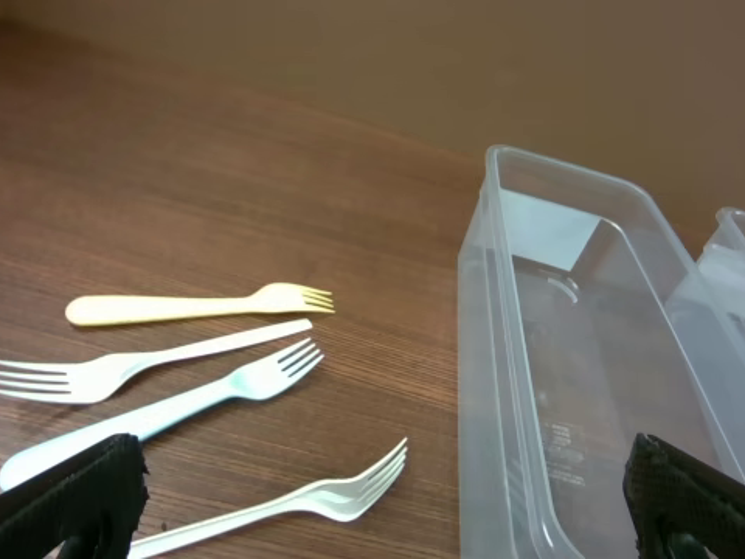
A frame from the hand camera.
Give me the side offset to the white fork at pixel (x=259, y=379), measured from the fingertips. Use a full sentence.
The off-center distance of the white fork at pixel (x=259, y=379) from the gripper centerline is 7.2cm to the left.
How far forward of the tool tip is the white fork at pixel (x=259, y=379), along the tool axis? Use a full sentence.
The fingertips would come level with the white fork at pixel (x=259, y=379) after a forward move of 16.1cm.
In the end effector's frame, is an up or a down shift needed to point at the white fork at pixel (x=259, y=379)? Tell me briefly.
You'd move down.
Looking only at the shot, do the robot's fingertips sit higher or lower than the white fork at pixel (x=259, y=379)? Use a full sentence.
The robot's fingertips are lower in the shot.
